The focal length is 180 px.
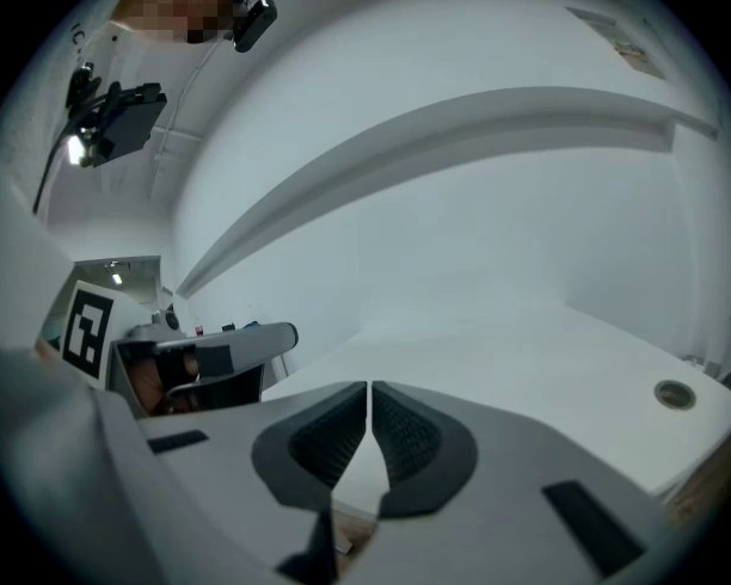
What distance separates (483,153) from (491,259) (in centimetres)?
38.0

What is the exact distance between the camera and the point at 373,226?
68.4 cm

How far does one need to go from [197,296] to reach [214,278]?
0.736 metres

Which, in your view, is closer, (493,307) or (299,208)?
(493,307)

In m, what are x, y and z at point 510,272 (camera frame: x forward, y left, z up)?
(0.494, -0.471, 0.064)

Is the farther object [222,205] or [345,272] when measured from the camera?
[222,205]

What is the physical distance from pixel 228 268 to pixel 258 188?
821mm

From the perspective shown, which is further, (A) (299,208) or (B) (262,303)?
(B) (262,303)

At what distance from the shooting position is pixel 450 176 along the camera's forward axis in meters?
0.535

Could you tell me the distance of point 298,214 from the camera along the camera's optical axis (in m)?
0.846

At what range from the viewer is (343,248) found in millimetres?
753

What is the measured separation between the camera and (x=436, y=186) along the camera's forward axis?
22.13 inches

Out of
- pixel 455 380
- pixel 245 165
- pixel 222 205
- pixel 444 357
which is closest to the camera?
pixel 455 380

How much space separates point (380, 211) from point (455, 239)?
29.8 cm

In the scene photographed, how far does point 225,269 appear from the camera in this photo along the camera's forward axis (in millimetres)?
1274

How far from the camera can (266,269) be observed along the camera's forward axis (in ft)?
3.282

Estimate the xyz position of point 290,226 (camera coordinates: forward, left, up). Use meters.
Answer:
(0.877, 0.392, 0.349)

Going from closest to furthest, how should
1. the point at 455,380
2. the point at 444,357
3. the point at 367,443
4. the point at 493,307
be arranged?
1. the point at 367,443
2. the point at 455,380
3. the point at 444,357
4. the point at 493,307

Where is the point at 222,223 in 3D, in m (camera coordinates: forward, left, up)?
(0.948, 0.924, 0.447)

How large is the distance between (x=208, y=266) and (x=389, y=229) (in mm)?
1839

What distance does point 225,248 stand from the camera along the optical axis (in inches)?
46.81

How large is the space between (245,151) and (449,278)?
1.318 m

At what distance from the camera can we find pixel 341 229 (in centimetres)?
74.7
